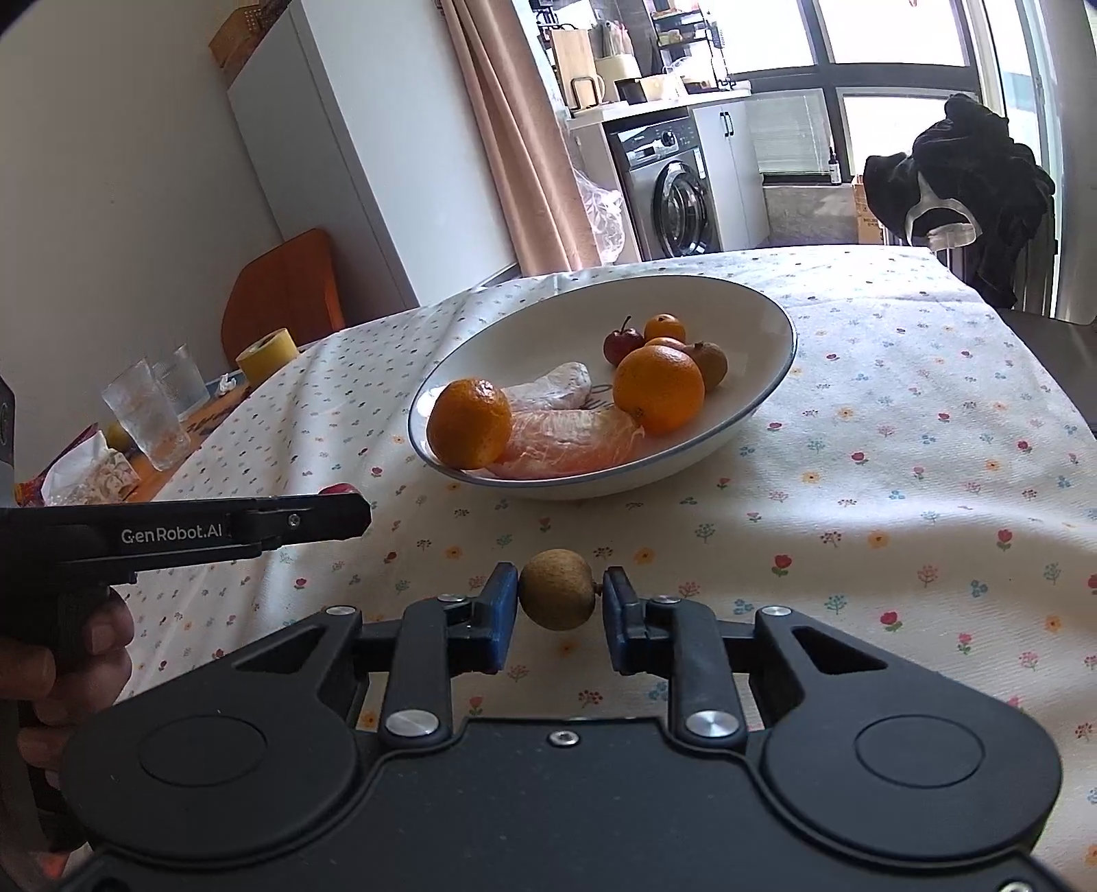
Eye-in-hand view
[request] What is the distance between the brown fruit near (557, 580) and the silver front-loading washing machine near (660, 165), measured point to point? Answer in cm. Just the number.
[reply] 184.2
[request] Find the distance between the brown fruit near (557, 580) and the camera. Answer in cm. Just the number.
[reply] 12.8
[request] How wide does the hand have to open to take the orange near (470, 416)? Answer in cm. Just the number.
[reply] 3.5
[request] Does the orange near (470, 416) or the silver front-loading washing machine near (660, 165) sit farther from the camera?
[reply] silver front-loading washing machine
